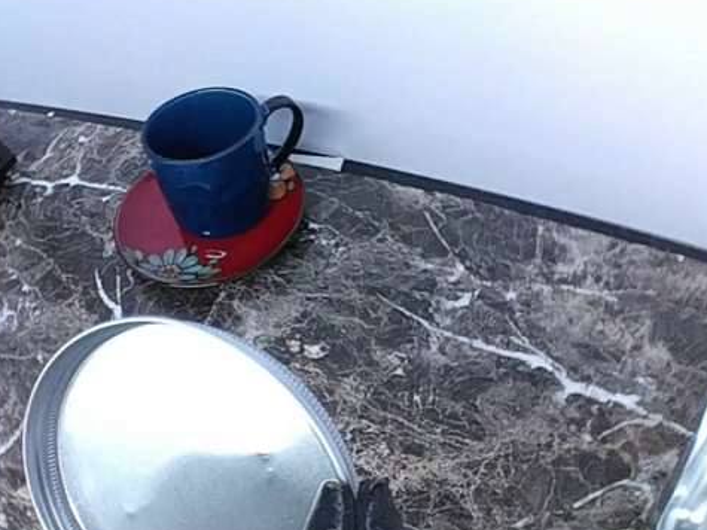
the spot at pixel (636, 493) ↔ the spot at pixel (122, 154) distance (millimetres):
520
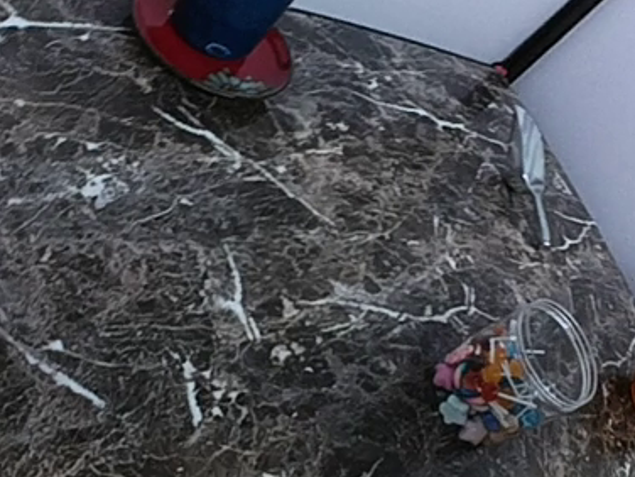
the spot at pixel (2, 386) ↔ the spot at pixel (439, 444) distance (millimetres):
298
